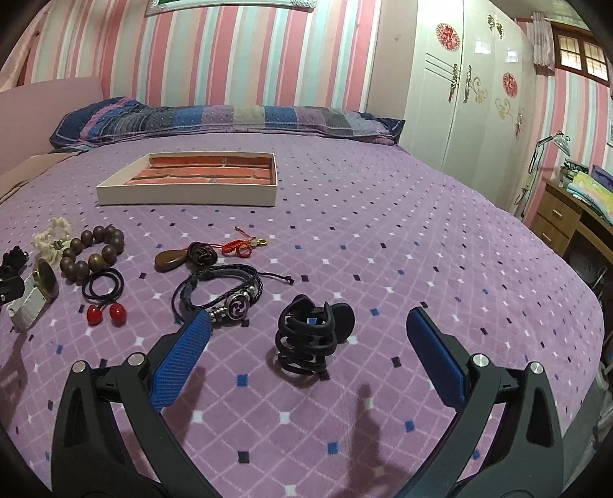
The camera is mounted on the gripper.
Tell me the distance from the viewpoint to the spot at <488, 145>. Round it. 53 inches.
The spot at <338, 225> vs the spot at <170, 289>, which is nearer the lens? The spot at <170, 289>.
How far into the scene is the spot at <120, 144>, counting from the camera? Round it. 32 inches.
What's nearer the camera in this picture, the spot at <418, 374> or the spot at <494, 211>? The spot at <418, 374>.
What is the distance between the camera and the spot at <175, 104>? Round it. 55 inches.
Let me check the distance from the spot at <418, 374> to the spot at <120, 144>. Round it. 52 inches.
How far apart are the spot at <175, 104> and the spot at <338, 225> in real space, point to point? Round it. 72 inches.
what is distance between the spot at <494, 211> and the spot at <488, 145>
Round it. 55 inches.
